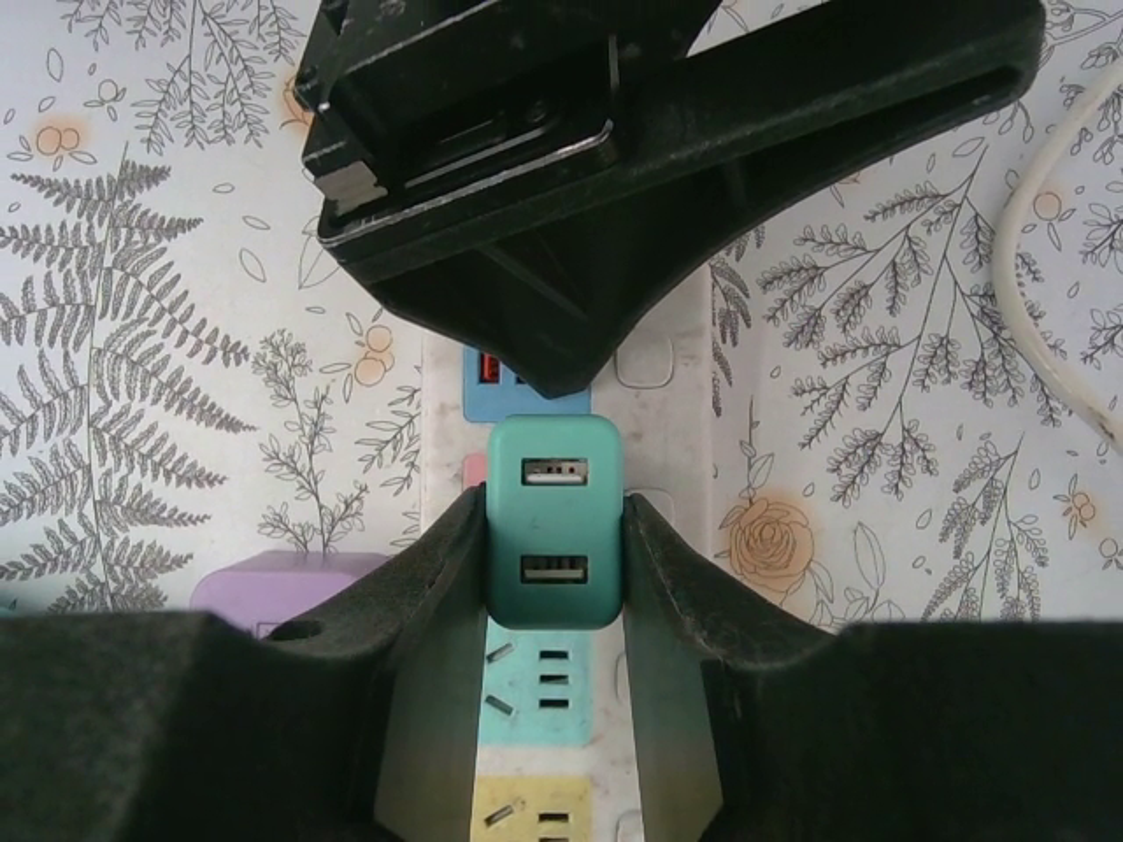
With respect to the purple power strip near (267, 588), what is the relative position of the teal usb plug near (555, 465) along the camera's left/right, up/down and forward/back axes? Report lengths in metres. Positive means right and up and forward.
=> 0.076, 0.035, -0.048
Is the teal usb plug narrow enough for a 0.013m grip? (yes/no)
=> No
